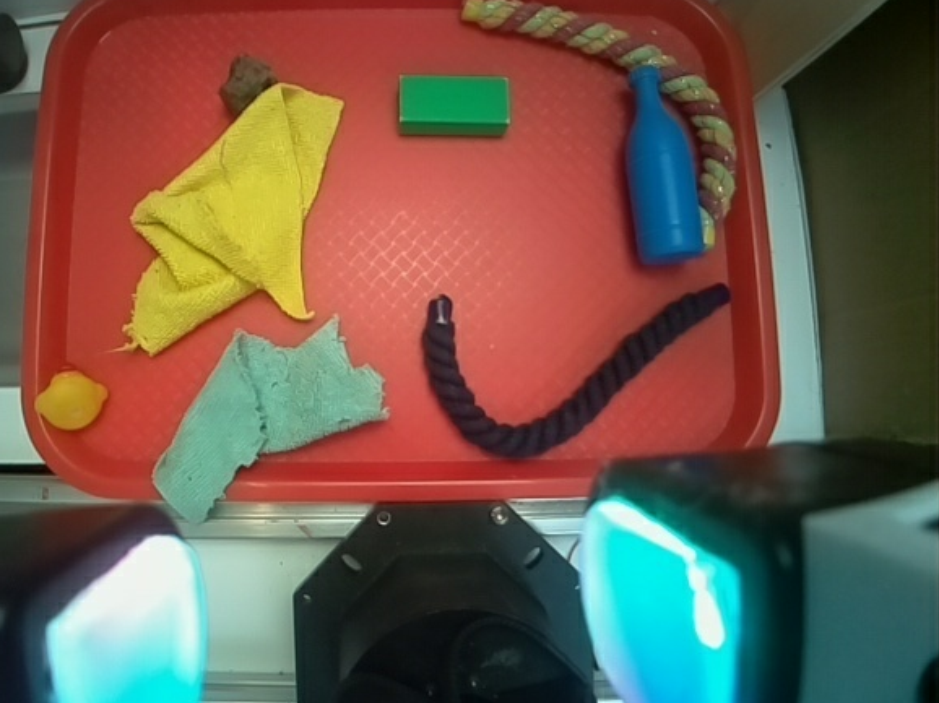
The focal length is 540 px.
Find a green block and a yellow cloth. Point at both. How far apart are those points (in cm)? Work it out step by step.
Green block: pixel (454, 103), depth ≈ 30.0 cm
Yellow cloth: pixel (229, 215), depth ≈ 29.2 cm
Offset across the image ≈ 14.0 cm
Depth offset = 30.0 - 29.2 = 0.8 cm
Distance = sqrt(offset across the image^2 + depth offset^2) = sqrt(14.0^2 + 0.8^2) = 14.0 cm
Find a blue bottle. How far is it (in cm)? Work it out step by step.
Pixel: (662, 172)
Edges: (627, 169), (694, 160)
Span in pixels = sqrt((694 - 627)^2 + (169 - 160)^2) = 68 px
Physical span ≈ 3.6 cm
Distance = focal length * physical span / span in pixels = 540 * 3.6 / 68 = 28.6 cm
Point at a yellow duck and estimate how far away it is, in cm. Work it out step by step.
Pixel: (70, 400)
Edges: (52, 424), (90, 378)
Span in pixels = sqrt((90 - 52)^2 + (424 - 378)^2) = 60 px
Physical span ≈ 3.2 cm
Distance = focal length * physical span / span in pixels = 540 * 3.2 / 60 = 28.8 cm
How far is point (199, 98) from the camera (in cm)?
31.0
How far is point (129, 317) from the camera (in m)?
0.30
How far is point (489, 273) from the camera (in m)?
0.30
